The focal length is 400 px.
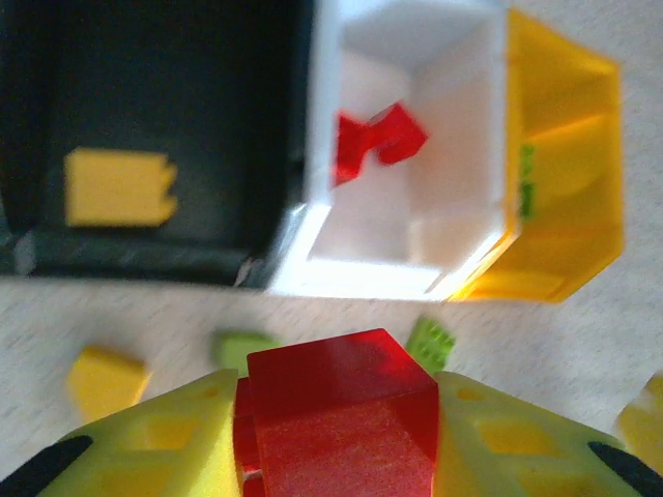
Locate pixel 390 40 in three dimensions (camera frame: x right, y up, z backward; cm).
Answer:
(3.9, 13.7, -26.6)

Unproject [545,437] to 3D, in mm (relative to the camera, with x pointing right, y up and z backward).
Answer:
(33, -30, -62)

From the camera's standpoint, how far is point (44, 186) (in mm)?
194

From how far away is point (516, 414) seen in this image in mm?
70

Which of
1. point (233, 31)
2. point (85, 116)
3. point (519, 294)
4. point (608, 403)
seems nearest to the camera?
point (85, 116)

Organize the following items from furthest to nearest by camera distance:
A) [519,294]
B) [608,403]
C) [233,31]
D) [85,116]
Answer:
[608,403], [519,294], [233,31], [85,116]

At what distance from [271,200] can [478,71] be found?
150mm

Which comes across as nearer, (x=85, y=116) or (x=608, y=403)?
(x=85, y=116)

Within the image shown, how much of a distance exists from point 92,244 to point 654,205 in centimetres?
54.1

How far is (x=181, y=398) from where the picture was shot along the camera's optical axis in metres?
0.076

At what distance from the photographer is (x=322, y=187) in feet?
0.581

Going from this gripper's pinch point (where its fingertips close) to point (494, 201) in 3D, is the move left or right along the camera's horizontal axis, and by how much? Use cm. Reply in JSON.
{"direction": "right", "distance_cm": 9.0}

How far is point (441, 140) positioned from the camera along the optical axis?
26.1cm

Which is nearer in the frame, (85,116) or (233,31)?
(85,116)

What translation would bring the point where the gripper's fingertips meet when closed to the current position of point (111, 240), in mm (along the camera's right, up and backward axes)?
(-95, 37, -78)

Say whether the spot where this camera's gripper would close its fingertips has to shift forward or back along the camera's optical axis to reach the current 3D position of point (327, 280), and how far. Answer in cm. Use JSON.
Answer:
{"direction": "forward", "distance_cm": 12.8}

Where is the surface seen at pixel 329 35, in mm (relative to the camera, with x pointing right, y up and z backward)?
(-1, 97, -184)

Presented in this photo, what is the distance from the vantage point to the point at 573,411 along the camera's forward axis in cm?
36.5

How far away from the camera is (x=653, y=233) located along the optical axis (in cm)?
44.3

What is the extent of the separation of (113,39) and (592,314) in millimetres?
443

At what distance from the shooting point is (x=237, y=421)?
0.069 metres

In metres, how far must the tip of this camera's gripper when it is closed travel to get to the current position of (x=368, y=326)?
0.184

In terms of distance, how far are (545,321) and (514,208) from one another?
176 millimetres

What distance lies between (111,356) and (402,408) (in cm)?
17.1

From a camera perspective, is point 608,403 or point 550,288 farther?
point 608,403

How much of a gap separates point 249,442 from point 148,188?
0.154 metres

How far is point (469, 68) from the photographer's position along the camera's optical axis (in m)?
0.244
